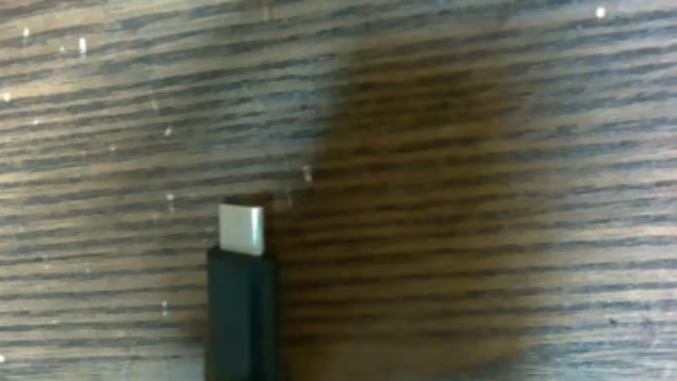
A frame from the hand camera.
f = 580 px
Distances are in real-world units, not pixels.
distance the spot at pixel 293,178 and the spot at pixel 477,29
3.2 cm.
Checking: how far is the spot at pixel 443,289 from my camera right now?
9.0 cm.
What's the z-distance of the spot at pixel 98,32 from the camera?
8.3 cm.
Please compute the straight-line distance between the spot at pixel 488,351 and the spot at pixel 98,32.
7.7 cm.
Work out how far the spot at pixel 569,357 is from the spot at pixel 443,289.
2.1 cm.
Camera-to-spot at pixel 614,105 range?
8.2 cm.
